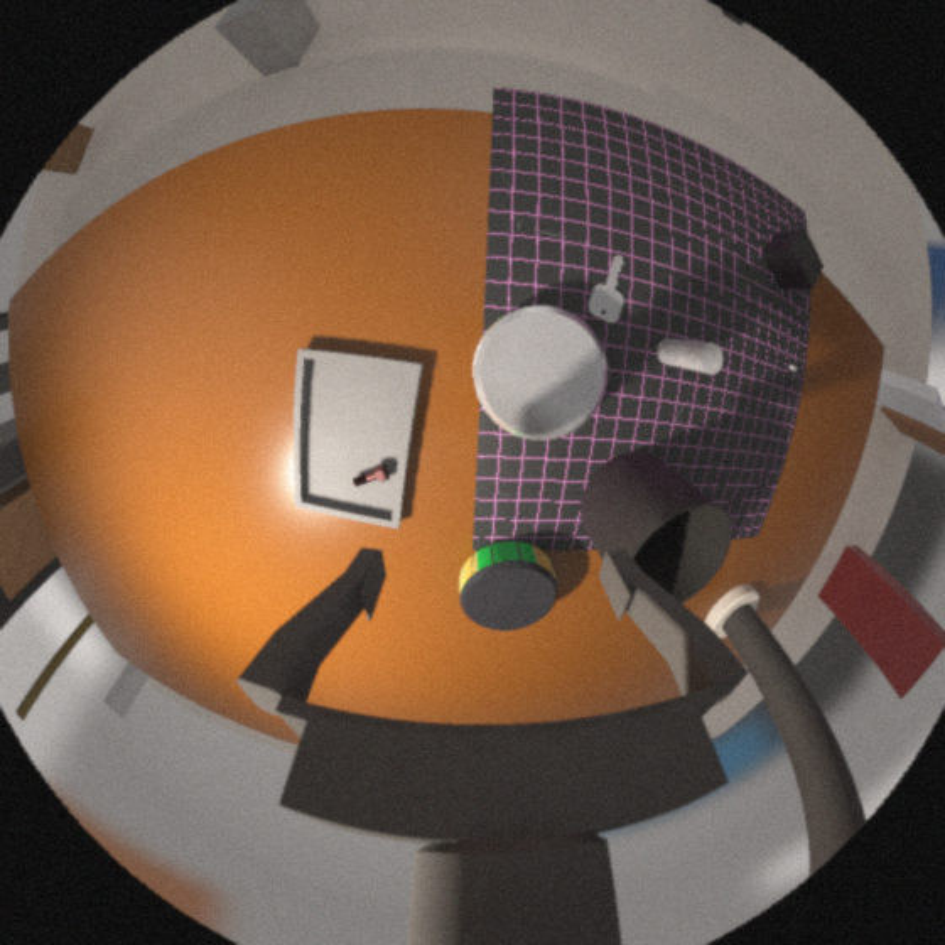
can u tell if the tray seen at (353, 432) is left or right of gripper Pretty sure it's left.
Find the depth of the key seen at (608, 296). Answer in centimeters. I'd say 19.5 centimetres.
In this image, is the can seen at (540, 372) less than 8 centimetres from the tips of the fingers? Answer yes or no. no
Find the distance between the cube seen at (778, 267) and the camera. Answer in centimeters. Roughly 16.0 centimetres from the viewpoint.
